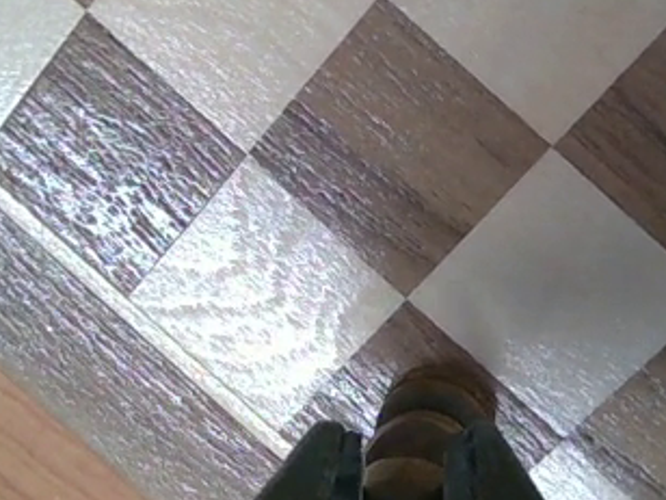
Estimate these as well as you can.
camera-nearest of the surface at [223, 59] and the surface at [63, 405]	The surface at [223, 59]
camera depth of the surface at [174, 178]	12 centimeters
depth at the surface at [321, 353]	13 centimeters
camera range to the surface at [87, 141]	13 centimeters
depth to the surface at [638, 366]	12 centimeters
